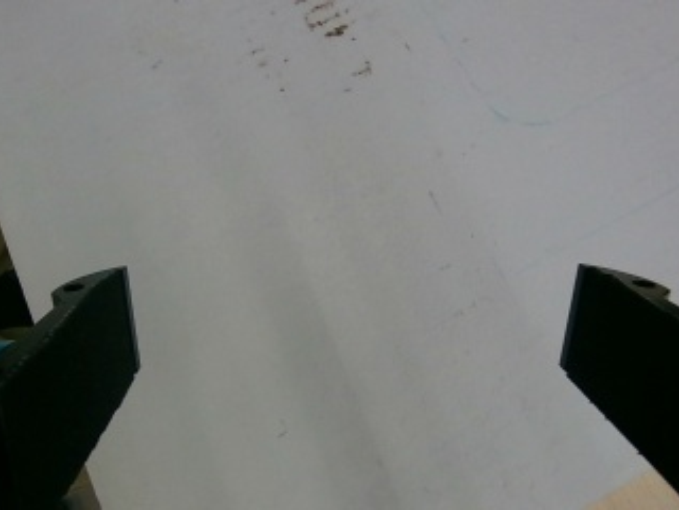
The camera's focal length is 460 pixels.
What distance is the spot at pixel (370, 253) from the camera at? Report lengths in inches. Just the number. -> 10.4
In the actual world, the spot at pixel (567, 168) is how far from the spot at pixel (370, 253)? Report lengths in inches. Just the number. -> 5.2
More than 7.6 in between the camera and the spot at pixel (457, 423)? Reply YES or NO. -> YES
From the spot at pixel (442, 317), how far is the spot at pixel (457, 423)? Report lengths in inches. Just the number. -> 2.2
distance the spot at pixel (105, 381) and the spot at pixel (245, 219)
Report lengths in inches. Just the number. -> 7.3
